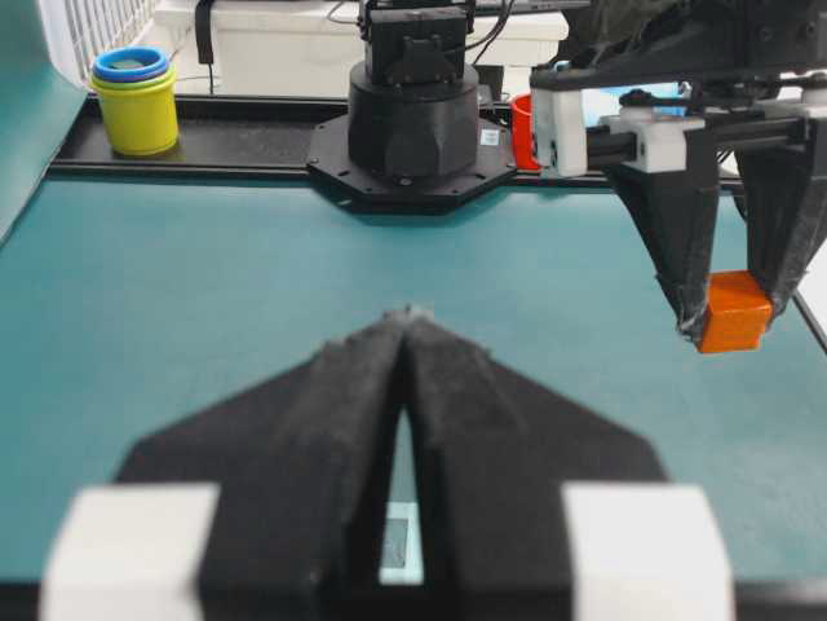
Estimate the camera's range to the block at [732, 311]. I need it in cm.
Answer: 31.7 centimetres
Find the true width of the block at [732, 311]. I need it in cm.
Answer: 2.6 centimetres
